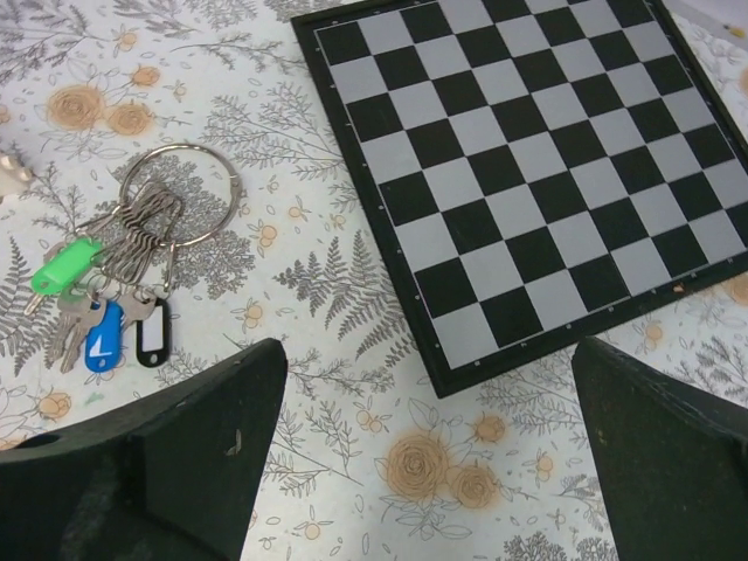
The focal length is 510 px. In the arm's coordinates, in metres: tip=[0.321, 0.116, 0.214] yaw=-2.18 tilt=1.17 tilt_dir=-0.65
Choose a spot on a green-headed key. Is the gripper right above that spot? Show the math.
Green-headed key: pixel (70, 263)
Spot straight below the gripper: (400, 401)
Offset right in the picture: about -0.226 m
Offset up in the picture: about 0.088 m
Picture right, in the arm's axes = (cos(yaw), sin(yaw)) = (cos(-2.18), sin(-2.18)) = (-0.572, -0.820)
Picture up, in the arm's axes = (-sin(yaw), cos(yaw)) = (0.820, -0.572)
Move = offset right * picture right + offset up * picture up = -0.226 * (-0.572, -0.820) + 0.088 * (0.820, -0.572) = (0.201, 0.135) m
Goal = tip + move = (0.321, 0.116) + (0.201, 0.135) = (0.522, 0.251) m
Length of the move = sqrt(0.201^2 + 0.135^2) = 0.242 m
Lined up (within 0.02 m)? 0.242 >= 0.02, so no
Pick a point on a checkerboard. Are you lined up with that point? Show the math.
Checkerboard: pixel (566, 192)
Spot straight below the gripper: (400, 401)
Offset right in the picture: about 0.121 m
Offset up in the picture: about 0.153 m
Picture right, in the arm's axes = (cos(yaw), sin(yaw)) = (cos(-2.18), sin(-2.18)) = (-0.572, -0.820)
Picture up, in the arm's axes = (-sin(yaw), cos(yaw)) = (0.820, -0.572)
Move = offset right * picture right + offset up * picture up = 0.121 * (-0.572, -0.820) + 0.153 * (0.820, -0.572) = (0.056, -0.187) m
Goal = tip + move = (0.321, 0.116) + (0.056, -0.187) = (0.377, -0.071) m
Length of the move = sqrt(0.056^2 + (-0.187)^2) = 0.195 m
Lined up (within 0.02 m)? 0.195 >= 0.02, so no
